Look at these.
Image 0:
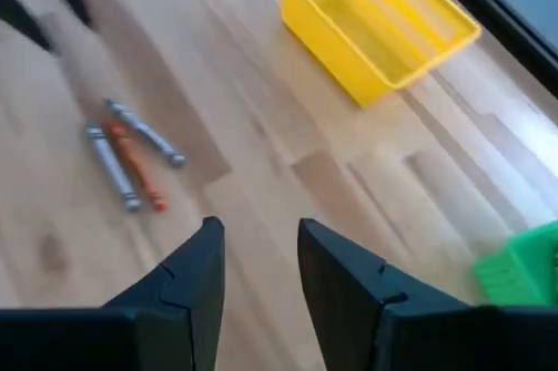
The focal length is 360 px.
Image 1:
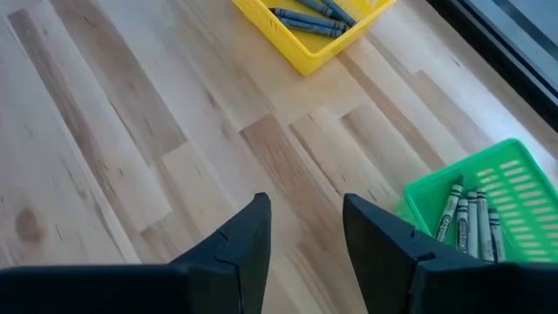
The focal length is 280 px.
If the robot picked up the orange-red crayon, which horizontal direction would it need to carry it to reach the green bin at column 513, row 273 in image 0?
right
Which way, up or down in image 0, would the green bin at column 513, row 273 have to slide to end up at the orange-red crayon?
up
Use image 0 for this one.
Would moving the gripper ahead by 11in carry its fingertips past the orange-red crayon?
yep
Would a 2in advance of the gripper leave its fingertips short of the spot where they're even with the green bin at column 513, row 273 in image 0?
yep
